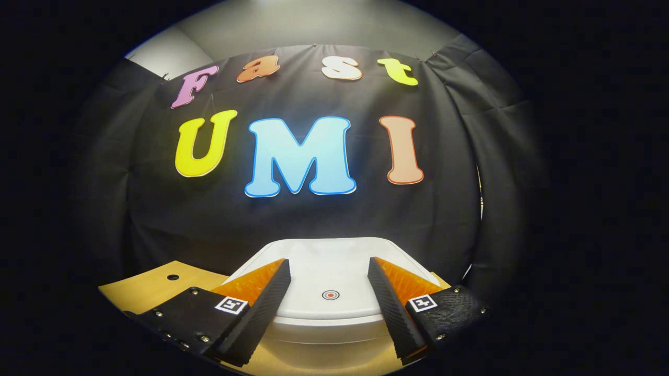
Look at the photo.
- Camera-to-point (251,135) range?
- 19.3 in.
- which one is more distant point (275,272) or point (432,102)
- Point (432,102).
- How far from the camera would you say point (420,90) is?
- 22.4 in.
- How far off is point (437,134) from whoever took this picture?
- 22.0 in.
- What's the camera depth reading for point (280,97)?
- 20.0 in.
- What's the range from the camera to point (334,86)?
- 20.9 in.
